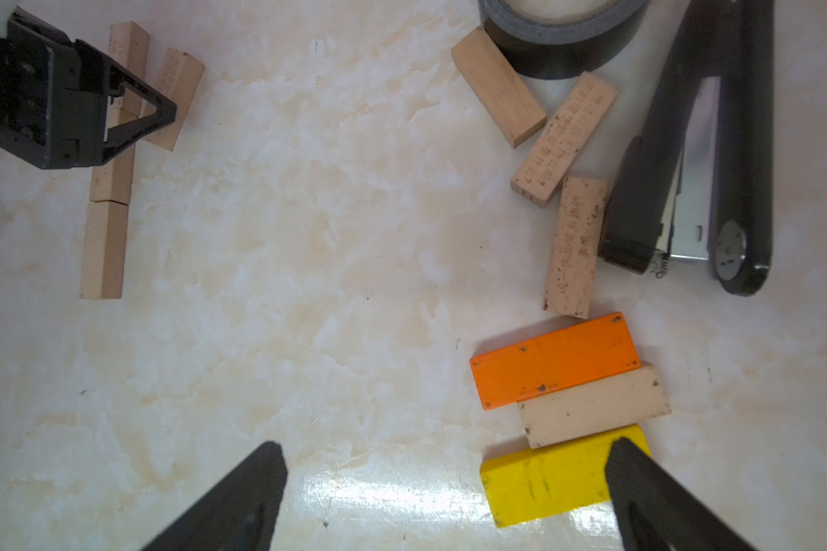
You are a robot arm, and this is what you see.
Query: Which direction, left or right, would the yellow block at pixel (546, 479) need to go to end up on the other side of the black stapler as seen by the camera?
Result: right
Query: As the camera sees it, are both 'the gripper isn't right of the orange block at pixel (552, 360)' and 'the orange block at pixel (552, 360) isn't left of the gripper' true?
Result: yes
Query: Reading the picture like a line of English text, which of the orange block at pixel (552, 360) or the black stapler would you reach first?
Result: the orange block
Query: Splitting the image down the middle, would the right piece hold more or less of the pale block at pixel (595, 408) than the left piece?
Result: more
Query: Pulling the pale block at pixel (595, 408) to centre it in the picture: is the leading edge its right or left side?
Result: left
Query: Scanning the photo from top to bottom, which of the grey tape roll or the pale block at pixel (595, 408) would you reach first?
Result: the grey tape roll
